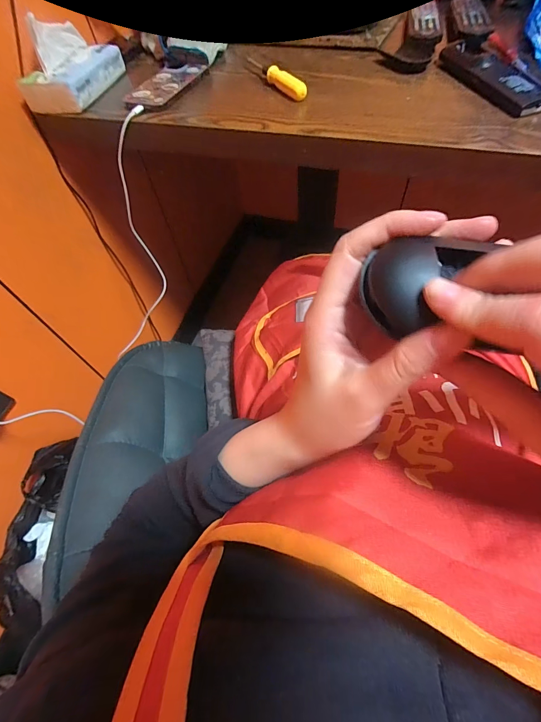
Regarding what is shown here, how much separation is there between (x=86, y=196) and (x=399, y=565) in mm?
726

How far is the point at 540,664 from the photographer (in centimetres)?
9.9

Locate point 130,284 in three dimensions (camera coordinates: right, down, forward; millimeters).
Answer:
(-327, -178, 766)

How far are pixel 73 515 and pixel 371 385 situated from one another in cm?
31.0

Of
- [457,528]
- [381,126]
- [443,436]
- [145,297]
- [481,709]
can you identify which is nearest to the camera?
[481,709]

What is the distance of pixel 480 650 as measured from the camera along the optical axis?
0.334 feet

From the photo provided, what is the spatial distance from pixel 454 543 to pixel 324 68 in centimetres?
61.7

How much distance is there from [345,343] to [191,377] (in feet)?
1.27

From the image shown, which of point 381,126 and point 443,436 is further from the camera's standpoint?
point 381,126

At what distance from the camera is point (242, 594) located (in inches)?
5.60

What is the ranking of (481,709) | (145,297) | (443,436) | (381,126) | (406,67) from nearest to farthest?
1. (481,709)
2. (443,436)
3. (381,126)
4. (406,67)
5. (145,297)

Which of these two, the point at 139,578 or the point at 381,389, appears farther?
the point at 139,578

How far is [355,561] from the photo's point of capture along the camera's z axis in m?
0.12

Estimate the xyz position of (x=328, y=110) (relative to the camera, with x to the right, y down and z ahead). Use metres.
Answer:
(0.076, -0.327, 0.433)

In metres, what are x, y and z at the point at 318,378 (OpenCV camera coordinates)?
(0.023, 0.009, 0.159)

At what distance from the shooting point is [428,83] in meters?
0.45

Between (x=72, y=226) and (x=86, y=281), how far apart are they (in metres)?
0.11

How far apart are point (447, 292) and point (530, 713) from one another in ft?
0.46

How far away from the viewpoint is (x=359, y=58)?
491 millimetres

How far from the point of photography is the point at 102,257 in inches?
27.15

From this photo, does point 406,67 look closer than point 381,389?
No

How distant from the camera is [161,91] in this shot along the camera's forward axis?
1.538 ft

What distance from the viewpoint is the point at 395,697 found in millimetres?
110
